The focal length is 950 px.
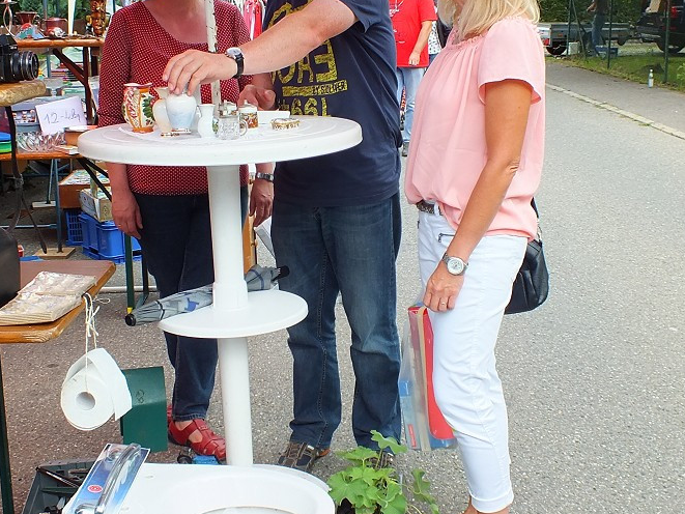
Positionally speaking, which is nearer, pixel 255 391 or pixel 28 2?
pixel 255 391

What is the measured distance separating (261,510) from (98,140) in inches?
41.1

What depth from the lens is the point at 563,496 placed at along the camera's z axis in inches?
128

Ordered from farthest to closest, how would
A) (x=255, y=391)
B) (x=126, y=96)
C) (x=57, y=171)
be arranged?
(x=57, y=171) > (x=255, y=391) > (x=126, y=96)

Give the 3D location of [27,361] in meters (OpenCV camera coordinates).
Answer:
(-1.52, 0.50, 4.58)

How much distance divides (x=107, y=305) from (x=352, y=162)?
2.89 meters

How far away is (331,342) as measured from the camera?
3246 mm

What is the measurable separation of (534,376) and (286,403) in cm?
113

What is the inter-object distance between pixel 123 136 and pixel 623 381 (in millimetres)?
2656

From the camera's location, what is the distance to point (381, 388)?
3.12m

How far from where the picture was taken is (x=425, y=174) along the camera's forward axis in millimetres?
2603

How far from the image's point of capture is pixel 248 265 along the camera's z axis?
17.4 ft

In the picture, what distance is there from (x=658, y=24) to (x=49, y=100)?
1376 centimetres

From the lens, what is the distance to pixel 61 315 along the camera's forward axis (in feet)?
8.11

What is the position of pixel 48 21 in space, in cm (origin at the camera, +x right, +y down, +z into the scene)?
(-210, -168, 675)

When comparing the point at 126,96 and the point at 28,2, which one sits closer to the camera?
the point at 126,96

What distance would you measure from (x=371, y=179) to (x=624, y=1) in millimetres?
19728

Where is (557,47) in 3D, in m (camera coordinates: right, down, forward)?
(5.22, -5.11, 23.29)

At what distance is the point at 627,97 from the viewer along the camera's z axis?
1450 centimetres

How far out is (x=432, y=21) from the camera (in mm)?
9939

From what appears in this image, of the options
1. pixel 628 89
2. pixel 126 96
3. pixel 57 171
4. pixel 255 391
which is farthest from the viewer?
pixel 628 89

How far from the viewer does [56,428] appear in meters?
3.81
